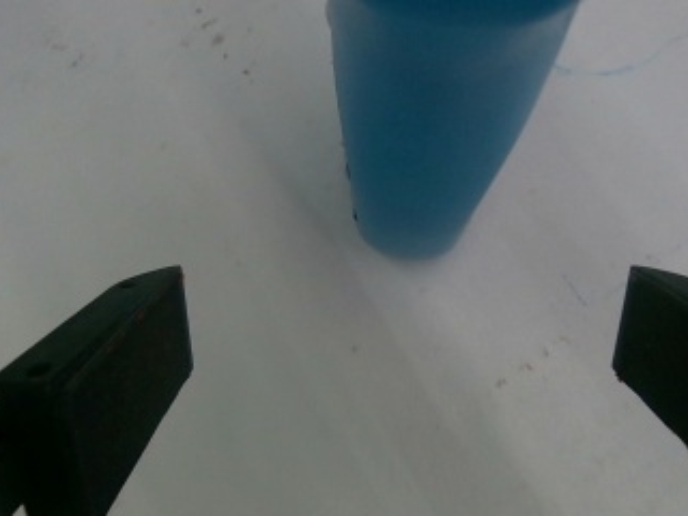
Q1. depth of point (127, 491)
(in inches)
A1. 7.1 inches

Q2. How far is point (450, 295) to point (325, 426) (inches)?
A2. 2.8 inches

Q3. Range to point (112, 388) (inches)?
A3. 2.7 inches

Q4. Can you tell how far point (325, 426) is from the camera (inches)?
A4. 7.0 inches

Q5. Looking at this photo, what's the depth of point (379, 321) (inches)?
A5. 7.3 inches

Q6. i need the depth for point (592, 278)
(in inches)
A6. 7.1 inches

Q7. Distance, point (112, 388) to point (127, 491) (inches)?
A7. 5.6 inches

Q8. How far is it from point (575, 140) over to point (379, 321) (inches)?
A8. 4.4 inches

